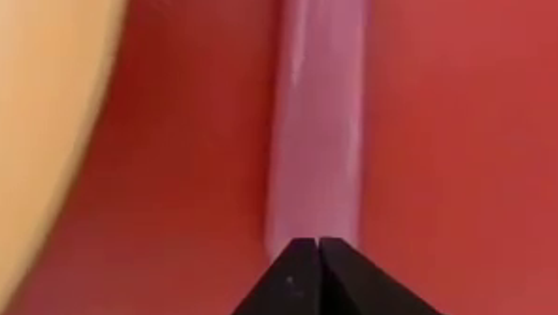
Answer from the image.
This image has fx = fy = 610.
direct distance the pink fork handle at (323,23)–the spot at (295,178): 0.03 m
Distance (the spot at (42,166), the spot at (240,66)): 0.04 m
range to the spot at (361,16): 0.12 m
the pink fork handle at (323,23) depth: 0.12 m
